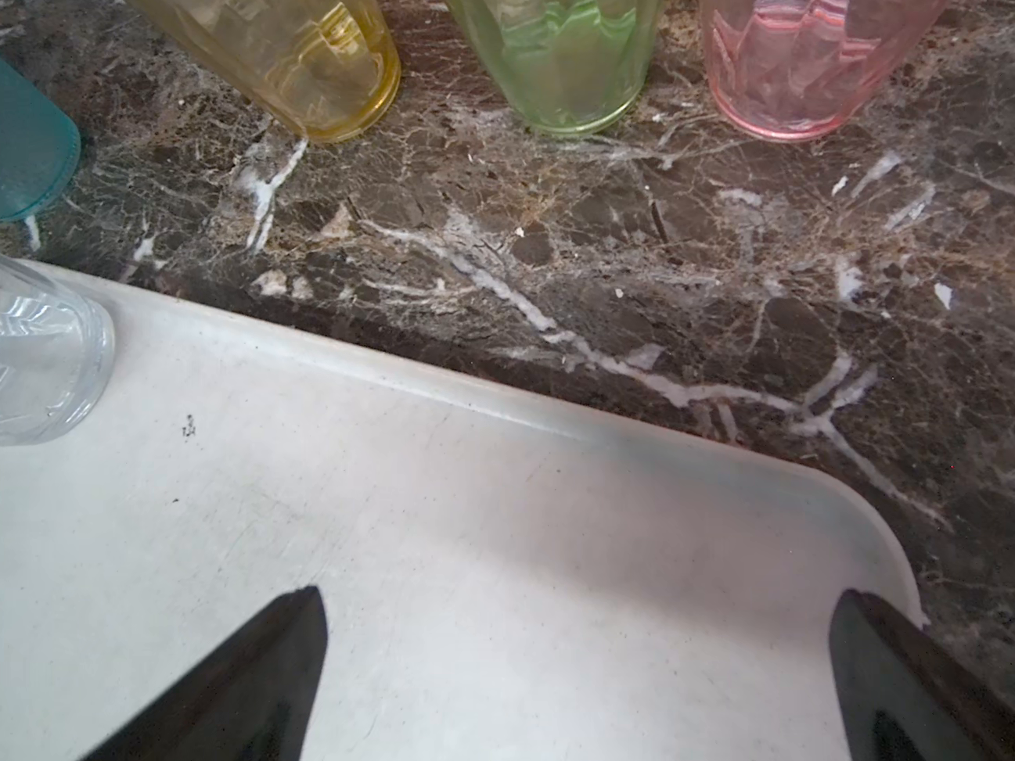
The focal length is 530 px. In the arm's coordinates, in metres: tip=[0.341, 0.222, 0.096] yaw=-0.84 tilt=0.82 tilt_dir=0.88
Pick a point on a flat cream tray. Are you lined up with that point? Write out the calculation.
Flat cream tray: pixel (479, 486)
Spot straight below the gripper: (608, 577)
Offset right in the picture ≈ -0.043 m
Offset up in the picture ≈ 0.027 m
Picture right, in the arm's axes = (cos(yaw), sin(yaw)) = (cos(-0.84), sin(-0.84)) = (0.667, -0.745)
Picture up, in the arm's axes = (-sin(yaw), cos(yaw)) = (0.745, 0.667)
Move = offset right × picture right + offset up × picture up = -0.043 × (0.667, -0.745) + 0.027 × (0.745, 0.667) = (-0.009, 0.050) m
New position = tip + move = (0.341, 0.222) + (-0.009, 0.050) = (0.332, 0.272) m
Length of the move = √((-0.009)² + 0.050²) = 0.051 m
Lined up (within 0.02 m)? 0.051 ≥ 0.02, so no
